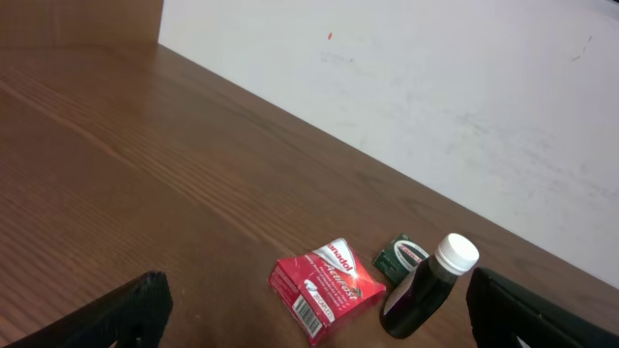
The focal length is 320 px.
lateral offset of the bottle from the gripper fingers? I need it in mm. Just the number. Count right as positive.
+95

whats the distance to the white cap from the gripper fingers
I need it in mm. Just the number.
203

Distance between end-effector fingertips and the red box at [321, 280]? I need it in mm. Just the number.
187

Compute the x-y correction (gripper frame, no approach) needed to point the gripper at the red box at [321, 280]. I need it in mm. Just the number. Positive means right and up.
(+9, -130)

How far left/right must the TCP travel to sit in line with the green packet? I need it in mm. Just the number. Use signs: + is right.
+99

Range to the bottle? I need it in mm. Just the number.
274

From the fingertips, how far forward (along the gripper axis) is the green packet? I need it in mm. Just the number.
208

